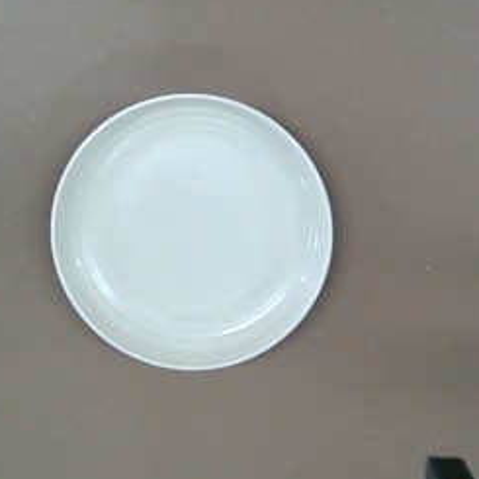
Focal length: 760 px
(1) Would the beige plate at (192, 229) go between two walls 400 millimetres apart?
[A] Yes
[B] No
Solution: A
